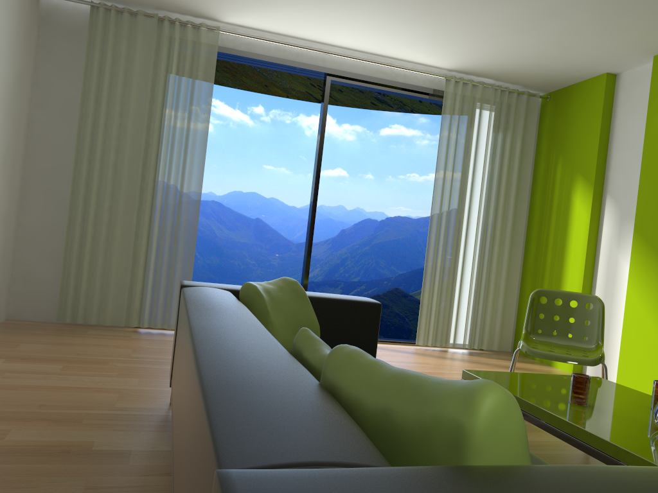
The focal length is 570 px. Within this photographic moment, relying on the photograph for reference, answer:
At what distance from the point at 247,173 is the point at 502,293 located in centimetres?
678

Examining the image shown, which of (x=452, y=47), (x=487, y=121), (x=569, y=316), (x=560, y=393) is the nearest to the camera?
(x=560, y=393)

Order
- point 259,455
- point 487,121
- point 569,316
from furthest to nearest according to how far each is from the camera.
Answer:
point 487,121
point 569,316
point 259,455

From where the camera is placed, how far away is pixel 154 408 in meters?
2.76

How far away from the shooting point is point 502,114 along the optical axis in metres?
5.54

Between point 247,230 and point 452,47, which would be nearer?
point 452,47

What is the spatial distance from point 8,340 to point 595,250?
15.3ft

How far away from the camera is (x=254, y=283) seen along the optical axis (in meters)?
2.54

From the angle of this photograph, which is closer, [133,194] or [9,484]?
[9,484]

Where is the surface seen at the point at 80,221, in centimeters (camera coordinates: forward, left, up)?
(455, 199, 20)

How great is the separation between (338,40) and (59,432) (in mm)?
3801

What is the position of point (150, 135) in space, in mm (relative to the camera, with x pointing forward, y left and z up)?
(4689, 1473, 917)

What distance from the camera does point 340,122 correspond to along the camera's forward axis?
11519 mm

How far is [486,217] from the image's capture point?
5535 mm

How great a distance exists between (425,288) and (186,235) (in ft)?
7.41

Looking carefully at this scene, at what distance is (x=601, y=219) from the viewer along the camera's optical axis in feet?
16.3

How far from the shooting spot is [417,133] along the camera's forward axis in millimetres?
11416

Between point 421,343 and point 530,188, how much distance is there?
1956mm

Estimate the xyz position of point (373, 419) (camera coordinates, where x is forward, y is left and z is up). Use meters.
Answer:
(0.94, -0.07, -0.29)

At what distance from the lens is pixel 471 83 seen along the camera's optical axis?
5423 millimetres

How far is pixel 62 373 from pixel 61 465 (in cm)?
129

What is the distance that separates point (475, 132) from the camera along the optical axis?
5.45m
